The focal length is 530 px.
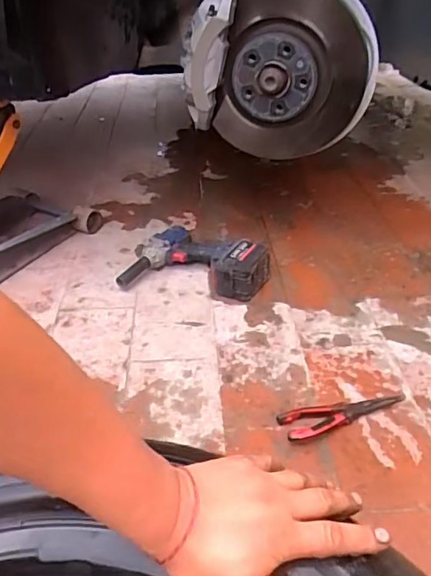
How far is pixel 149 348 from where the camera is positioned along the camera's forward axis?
3.174 ft

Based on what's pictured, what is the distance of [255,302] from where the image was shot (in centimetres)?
106.7

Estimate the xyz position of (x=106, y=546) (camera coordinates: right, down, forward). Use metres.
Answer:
(-0.086, 0.203, 0.422)

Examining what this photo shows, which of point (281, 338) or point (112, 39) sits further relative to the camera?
point (112, 39)

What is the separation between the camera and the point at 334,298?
107.9 cm

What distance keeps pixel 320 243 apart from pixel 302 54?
452 millimetres

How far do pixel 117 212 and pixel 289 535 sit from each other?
1.130m

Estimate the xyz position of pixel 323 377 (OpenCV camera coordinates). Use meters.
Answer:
(0.181, 0.150, 0.900)

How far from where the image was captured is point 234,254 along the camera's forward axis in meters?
1.077

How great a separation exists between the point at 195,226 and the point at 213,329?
42.5 centimetres

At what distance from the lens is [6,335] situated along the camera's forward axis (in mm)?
261

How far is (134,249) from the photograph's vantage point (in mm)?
1254

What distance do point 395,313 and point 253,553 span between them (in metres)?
0.756

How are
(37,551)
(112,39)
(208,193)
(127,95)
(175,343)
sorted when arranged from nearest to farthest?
(37,551) < (175,343) < (112,39) < (208,193) < (127,95)

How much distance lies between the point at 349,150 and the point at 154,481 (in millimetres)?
1645

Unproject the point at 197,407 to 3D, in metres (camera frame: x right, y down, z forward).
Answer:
(-0.030, 0.190, 0.850)

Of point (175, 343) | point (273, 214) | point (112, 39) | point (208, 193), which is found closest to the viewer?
point (175, 343)

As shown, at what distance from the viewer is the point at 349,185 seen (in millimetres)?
1537

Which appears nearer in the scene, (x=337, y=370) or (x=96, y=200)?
(x=337, y=370)

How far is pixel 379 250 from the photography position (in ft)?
4.019

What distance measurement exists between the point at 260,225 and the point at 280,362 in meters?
0.518

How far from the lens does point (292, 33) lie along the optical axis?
1000 millimetres

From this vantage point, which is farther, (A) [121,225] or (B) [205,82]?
(A) [121,225]
